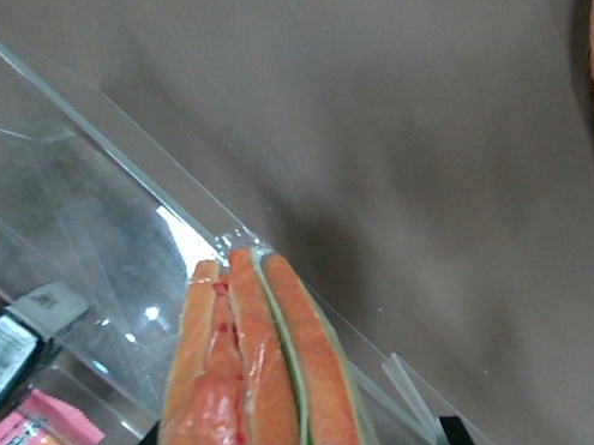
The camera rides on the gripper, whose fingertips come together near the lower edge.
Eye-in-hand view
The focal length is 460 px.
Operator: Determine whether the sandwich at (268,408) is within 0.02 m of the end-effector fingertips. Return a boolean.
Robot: false
